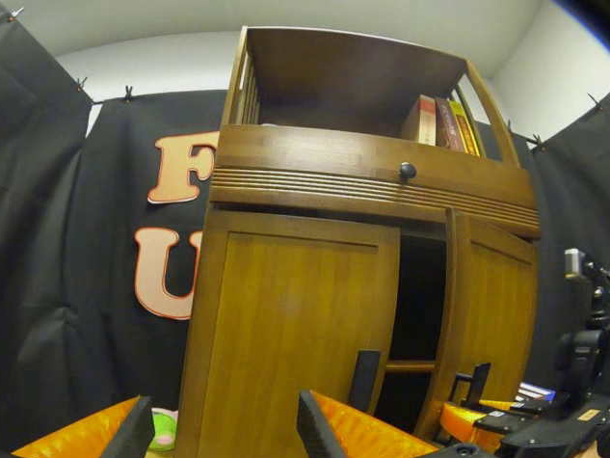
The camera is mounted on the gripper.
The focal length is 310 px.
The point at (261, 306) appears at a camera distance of 39.4 centimeters.
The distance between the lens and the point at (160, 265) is 89.5 centimeters.
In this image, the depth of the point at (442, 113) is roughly 68.0 centimeters.
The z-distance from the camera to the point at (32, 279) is 65.5 centimeters.
